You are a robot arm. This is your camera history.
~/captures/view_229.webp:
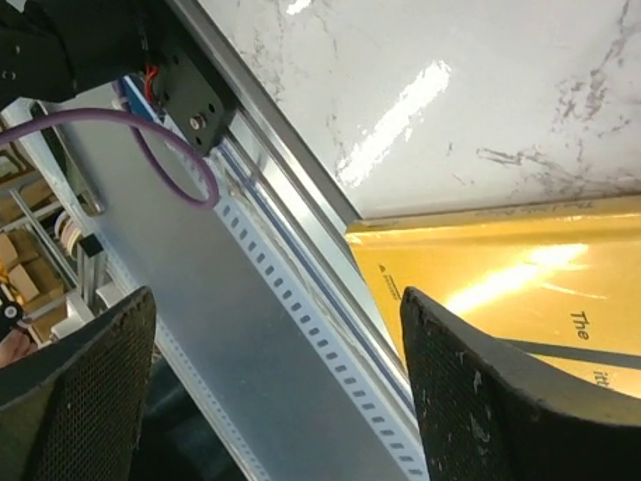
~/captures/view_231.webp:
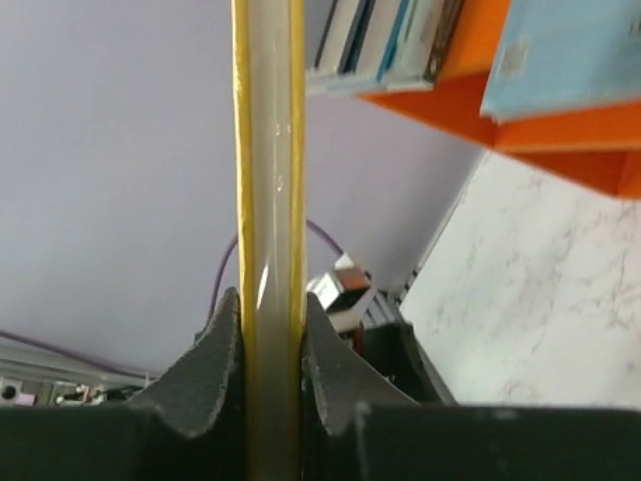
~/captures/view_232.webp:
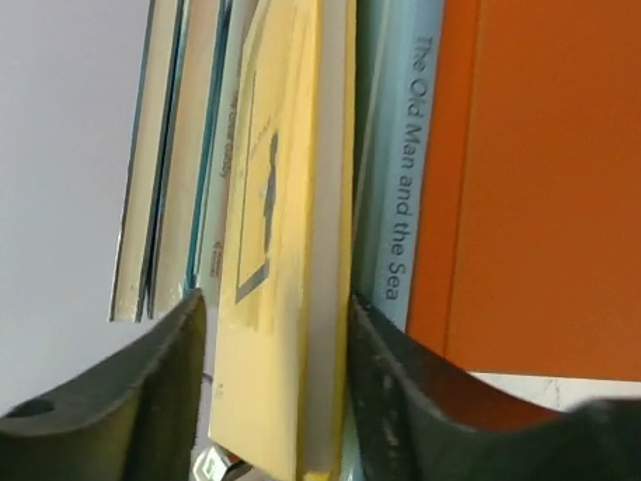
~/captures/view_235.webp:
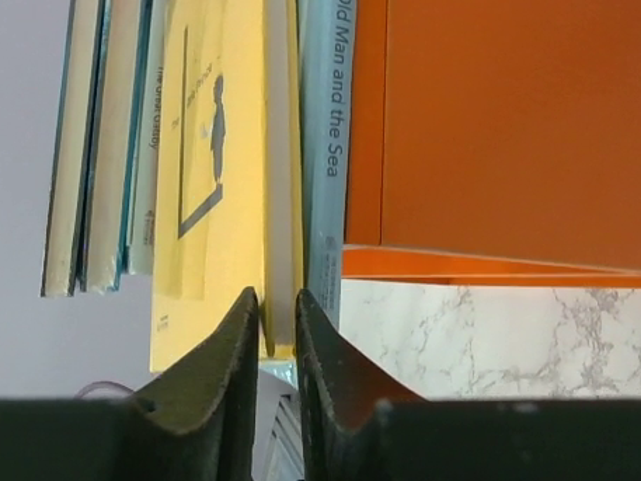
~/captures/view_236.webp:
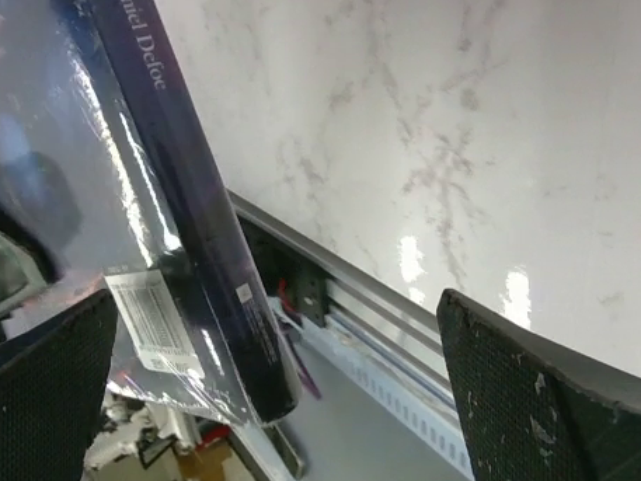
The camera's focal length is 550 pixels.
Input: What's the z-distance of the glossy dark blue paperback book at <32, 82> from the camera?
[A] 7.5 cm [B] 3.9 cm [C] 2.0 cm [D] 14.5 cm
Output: [D]
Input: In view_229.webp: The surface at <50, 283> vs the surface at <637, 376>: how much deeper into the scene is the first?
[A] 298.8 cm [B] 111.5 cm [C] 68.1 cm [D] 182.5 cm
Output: [A]
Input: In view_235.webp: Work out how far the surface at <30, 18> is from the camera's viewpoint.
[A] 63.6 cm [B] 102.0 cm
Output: [A]
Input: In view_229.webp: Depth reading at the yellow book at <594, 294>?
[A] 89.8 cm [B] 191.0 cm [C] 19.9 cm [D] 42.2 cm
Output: [C]
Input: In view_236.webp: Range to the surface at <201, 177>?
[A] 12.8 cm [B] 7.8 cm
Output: [A]
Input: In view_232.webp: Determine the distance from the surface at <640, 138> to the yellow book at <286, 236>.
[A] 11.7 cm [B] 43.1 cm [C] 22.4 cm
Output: [A]
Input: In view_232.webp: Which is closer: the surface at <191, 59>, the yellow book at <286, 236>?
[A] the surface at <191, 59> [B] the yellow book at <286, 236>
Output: [B]
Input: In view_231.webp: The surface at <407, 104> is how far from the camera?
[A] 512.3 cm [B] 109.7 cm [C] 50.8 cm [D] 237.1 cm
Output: [C]
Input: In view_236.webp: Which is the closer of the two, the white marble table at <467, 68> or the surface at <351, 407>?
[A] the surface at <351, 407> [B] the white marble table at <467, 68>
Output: [B]
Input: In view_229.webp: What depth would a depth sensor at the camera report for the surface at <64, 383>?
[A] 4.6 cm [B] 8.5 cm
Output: [B]
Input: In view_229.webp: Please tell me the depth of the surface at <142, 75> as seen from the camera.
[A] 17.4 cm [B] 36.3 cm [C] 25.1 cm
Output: [B]
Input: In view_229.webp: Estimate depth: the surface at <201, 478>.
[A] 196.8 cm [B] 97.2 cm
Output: [B]
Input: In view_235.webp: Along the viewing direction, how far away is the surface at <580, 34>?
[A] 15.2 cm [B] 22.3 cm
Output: [B]
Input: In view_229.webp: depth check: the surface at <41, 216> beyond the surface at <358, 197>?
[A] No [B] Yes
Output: [B]
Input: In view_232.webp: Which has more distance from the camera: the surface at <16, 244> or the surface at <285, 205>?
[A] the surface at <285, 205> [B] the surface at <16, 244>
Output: [B]
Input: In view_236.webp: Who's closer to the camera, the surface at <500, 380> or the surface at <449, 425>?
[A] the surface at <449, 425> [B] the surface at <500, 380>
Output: [B]
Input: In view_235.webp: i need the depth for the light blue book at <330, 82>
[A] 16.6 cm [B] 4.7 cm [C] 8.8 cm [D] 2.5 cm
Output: [A]
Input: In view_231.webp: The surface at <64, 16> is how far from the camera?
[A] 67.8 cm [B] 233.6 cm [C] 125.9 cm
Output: [A]
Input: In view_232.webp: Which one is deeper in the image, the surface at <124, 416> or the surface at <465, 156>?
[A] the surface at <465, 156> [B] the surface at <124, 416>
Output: [A]
